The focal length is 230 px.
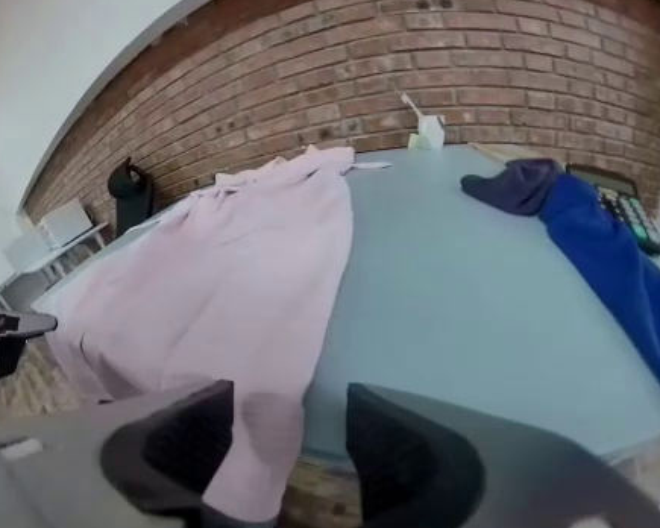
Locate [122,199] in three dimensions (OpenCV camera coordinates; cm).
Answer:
(-106.7, -35.4, 87.6)

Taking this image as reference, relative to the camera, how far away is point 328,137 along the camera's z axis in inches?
28.71

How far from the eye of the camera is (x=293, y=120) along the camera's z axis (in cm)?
71.1

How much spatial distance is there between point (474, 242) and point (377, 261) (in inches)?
3.97

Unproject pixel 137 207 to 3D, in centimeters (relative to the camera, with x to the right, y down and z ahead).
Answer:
(-84.3, -26.5, 78.4)

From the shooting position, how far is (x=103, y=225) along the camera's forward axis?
111.6cm

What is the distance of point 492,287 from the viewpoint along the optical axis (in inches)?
6.38

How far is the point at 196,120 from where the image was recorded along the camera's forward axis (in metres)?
0.73

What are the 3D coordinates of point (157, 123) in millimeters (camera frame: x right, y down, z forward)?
(-742, -645, 748)

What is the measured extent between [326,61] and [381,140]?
0.31 m

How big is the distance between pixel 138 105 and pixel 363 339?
4.247 ft

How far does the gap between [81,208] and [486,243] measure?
208.0cm

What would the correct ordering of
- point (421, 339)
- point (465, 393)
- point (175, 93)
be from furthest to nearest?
point (175, 93)
point (421, 339)
point (465, 393)

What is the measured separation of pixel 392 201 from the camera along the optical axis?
32.3cm

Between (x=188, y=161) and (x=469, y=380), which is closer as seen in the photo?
(x=469, y=380)

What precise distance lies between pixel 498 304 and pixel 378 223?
15.8 cm

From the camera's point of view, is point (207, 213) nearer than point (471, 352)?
No

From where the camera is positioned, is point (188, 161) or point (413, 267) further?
point (188, 161)

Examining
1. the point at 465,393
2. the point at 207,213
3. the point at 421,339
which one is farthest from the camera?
the point at 207,213

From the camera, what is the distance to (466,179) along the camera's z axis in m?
0.30

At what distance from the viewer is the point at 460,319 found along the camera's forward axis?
0.14 meters

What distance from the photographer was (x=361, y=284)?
0.19 m

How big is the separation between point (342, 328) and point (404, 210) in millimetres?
201
